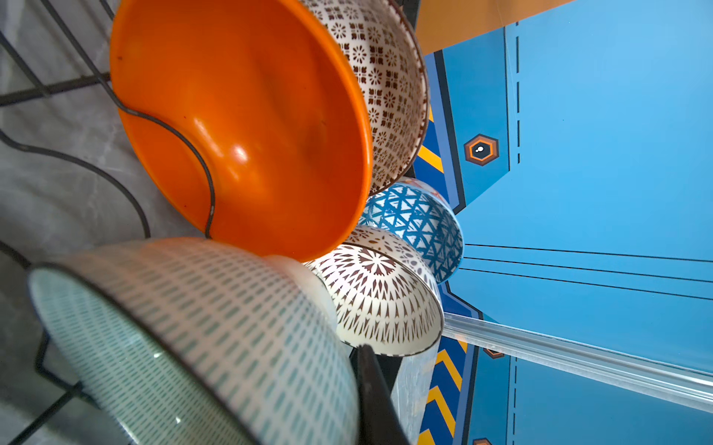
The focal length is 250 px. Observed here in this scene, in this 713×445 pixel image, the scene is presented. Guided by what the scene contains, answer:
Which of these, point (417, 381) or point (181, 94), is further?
point (417, 381)

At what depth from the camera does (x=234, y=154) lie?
12.7cm

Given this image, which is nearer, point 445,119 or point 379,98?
point 379,98

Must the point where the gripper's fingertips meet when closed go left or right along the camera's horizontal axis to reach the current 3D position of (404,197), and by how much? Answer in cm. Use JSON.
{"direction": "right", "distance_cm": 5.8}

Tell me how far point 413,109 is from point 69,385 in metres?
0.197

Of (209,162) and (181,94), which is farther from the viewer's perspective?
(209,162)

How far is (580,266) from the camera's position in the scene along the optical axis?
40.2 centimetres

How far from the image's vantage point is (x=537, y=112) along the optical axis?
30.2 cm

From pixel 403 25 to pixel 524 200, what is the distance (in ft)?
1.213

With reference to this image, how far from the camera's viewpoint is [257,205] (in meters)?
0.137

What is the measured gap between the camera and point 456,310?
63.6cm

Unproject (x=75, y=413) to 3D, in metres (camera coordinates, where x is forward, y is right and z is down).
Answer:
(0.111, -0.121, 0.083)

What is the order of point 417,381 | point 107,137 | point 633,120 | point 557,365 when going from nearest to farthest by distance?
point 107,137, point 633,120, point 417,381, point 557,365

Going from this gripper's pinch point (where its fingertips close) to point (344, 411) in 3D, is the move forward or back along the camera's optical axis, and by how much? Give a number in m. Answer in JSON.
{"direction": "back", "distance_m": 0.036}

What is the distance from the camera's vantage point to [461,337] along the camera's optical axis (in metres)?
0.625

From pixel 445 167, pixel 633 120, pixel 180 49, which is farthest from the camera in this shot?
pixel 445 167

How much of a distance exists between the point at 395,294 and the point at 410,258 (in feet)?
0.244

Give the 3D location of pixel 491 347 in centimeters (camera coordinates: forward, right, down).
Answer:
(58.9, 33.8, 29.3)

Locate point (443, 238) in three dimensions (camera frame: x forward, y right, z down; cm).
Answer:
(24.2, 9.3, 2.1)

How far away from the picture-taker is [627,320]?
16.71 inches

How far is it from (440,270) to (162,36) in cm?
24.3

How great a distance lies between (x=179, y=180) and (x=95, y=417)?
0.111 meters

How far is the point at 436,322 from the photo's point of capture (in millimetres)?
173

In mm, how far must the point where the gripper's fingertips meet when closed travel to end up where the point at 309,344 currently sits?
42

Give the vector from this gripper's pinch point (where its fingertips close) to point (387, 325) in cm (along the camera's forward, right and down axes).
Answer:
(12.4, 3.6, 4.0)

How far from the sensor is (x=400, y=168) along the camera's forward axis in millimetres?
147

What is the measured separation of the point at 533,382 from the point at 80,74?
0.757m
